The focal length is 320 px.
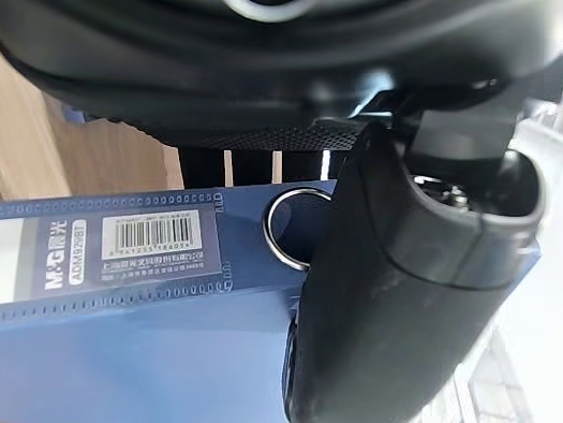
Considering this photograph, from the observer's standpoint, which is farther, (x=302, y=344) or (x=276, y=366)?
(x=276, y=366)

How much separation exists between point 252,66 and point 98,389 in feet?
0.433

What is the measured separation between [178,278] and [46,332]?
4.4 cm

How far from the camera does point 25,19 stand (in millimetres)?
50

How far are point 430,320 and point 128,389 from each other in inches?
4.57

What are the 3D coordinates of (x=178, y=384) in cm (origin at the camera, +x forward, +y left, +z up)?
(12.7, 4.0, -6.7)

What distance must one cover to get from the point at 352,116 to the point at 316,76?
0.61 inches

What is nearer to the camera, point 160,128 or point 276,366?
point 160,128

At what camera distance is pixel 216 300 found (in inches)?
3.97

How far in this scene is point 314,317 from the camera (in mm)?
87

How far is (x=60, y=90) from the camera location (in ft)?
0.203

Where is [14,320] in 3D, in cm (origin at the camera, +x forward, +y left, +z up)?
(9.7, 7.9, -3.2)

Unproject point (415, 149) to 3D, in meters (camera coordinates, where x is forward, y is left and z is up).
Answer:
(0.062, -0.026, 0.012)

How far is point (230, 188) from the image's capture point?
11.2 cm

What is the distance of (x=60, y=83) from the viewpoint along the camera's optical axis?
6.1cm

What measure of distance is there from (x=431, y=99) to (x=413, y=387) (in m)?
0.067

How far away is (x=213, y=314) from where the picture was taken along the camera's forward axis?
0.104 meters

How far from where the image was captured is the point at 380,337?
0.073 metres

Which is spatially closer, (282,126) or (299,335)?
(282,126)

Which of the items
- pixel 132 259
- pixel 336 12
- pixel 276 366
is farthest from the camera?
pixel 276 366

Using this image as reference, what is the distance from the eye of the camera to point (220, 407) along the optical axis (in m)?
0.143

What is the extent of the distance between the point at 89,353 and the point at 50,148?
0.493m

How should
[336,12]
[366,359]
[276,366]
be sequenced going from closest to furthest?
[336,12]
[366,359]
[276,366]
